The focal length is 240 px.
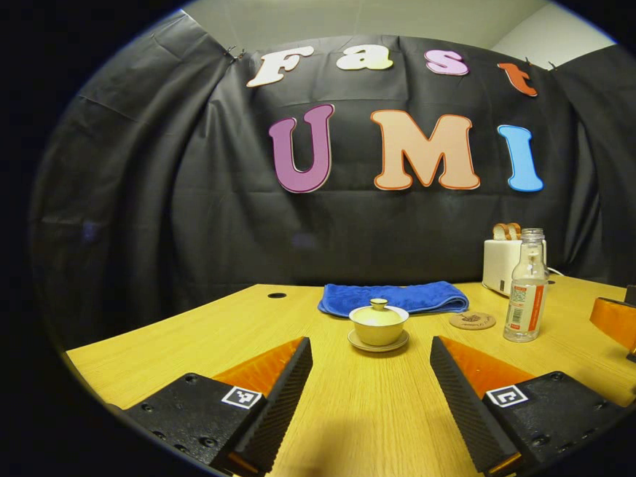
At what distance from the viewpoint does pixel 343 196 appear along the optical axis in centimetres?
70.6

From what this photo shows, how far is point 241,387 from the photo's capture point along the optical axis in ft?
0.274

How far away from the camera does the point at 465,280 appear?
2.070ft

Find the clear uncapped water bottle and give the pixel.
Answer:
(526, 288)

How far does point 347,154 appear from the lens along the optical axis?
0.692 meters

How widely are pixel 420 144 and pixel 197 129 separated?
0.836 metres

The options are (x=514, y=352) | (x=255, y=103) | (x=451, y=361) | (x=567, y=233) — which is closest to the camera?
(x=451, y=361)

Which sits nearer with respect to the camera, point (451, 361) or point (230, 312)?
point (451, 361)

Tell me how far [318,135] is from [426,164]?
0.355 meters

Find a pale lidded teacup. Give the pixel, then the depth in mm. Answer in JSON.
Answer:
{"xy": [379, 324], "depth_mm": 274}

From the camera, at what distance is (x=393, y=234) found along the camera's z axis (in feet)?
2.228

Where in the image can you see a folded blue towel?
[393,297]

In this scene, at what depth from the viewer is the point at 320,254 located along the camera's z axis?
74.6 cm

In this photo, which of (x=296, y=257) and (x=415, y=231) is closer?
(x=415, y=231)

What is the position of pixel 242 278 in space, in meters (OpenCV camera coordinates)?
(-0.276, 0.159, 0.801)

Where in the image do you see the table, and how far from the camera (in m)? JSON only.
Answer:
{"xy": [196, 338], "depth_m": 0.325}

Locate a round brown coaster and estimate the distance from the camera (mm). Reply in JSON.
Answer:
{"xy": [472, 320], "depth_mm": 317}

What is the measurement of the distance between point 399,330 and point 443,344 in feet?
0.624

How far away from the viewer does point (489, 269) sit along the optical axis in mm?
524

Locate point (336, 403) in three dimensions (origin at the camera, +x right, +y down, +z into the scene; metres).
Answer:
(0.007, 0.183, 0.174)

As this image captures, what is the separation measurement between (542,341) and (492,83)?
3.586 feet

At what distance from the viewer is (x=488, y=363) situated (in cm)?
7.9
